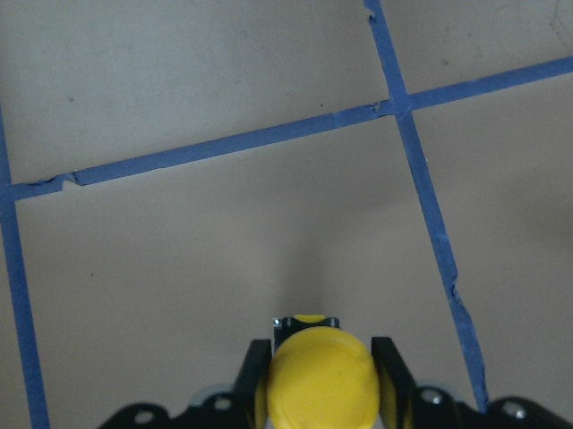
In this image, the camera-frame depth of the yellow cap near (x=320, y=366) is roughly 14.2cm.
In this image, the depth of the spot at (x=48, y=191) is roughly 24.4cm.
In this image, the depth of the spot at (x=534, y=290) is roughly 22.9cm.
